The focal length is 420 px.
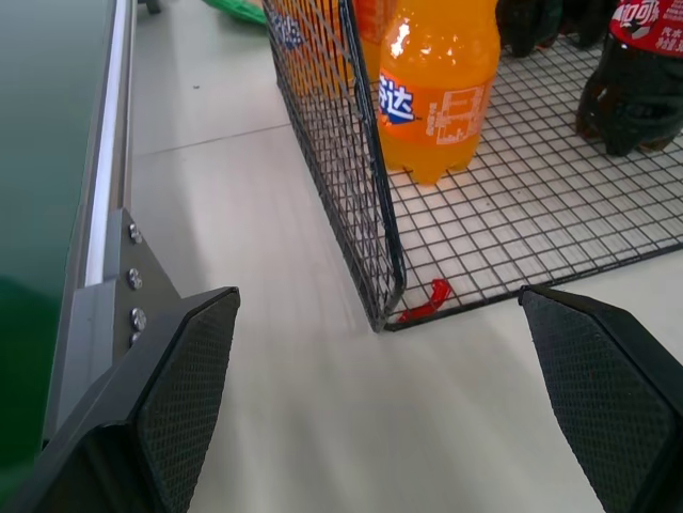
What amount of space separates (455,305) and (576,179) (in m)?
0.13

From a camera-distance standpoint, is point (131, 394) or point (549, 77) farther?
point (549, 77)

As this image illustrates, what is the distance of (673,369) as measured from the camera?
6.4 centimetres

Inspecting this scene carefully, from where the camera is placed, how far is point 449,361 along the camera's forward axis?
0.19m

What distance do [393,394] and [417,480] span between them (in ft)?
0.11

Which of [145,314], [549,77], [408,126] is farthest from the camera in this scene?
[549,77]

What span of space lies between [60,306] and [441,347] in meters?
0.15

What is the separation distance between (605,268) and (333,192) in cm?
14.6

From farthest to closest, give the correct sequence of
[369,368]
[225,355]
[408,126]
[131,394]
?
[408,126] > [369,368] > [225,355] > [131,394]

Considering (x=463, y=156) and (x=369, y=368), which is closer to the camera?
(x=369, y=368)

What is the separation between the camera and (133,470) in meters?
0.06

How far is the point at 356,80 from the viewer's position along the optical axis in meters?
0.12

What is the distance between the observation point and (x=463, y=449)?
6.44 inches

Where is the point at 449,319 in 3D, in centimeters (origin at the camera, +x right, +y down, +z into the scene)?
(5.2, 2.9, 20.2)

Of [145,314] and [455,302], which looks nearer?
[145,314]

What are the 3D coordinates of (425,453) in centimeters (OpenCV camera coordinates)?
(3.3, 7.6, 16.4)

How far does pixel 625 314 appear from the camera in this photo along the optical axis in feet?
0.25

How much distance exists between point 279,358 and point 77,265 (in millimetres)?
91

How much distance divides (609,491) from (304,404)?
12.7 cm

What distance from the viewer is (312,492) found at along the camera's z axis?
0.16 metres

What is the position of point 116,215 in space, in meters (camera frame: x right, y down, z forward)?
(-0.083, -0.016, 0.155)

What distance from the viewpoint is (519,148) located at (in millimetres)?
285

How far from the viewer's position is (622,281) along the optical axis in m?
0.21
